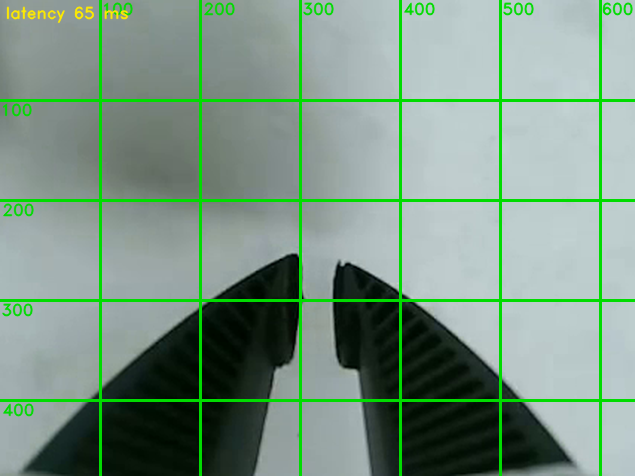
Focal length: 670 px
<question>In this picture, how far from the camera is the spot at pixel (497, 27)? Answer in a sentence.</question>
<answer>The camera is 4.6 inches from the spot at pixel (497, 27).</answer>
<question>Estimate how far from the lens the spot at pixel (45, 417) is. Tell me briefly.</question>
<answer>7.0 inches, roughly.</answer>
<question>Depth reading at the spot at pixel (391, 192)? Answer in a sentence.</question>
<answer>It's roughly 5.3 inches from the lens.</answer>
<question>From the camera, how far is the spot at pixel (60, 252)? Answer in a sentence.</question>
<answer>I'd say 6.0 inches.</answer>
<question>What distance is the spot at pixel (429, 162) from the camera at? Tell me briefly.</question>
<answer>Roughly 5.2 inches from the viewpoint.</answer>
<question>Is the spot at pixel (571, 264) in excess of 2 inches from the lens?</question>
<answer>yes</answer>
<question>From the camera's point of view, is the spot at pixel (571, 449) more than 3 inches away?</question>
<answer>yes</answer>
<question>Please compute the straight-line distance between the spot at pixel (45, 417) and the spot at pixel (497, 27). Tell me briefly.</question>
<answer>Somewhere around 5.7 inches.</answer>
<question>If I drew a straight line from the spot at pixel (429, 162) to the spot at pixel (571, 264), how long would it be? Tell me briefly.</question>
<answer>About 1.5 inches.</answer>
